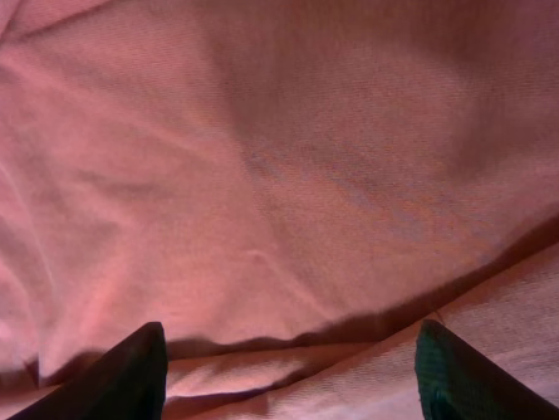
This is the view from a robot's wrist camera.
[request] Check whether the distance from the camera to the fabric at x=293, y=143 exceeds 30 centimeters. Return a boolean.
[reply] False
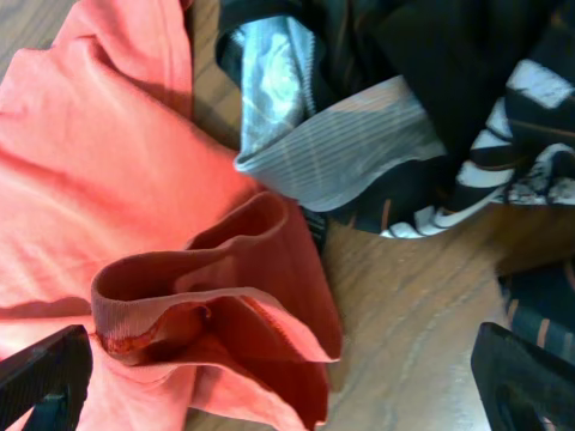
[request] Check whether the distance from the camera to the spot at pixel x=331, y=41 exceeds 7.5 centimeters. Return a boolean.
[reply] True
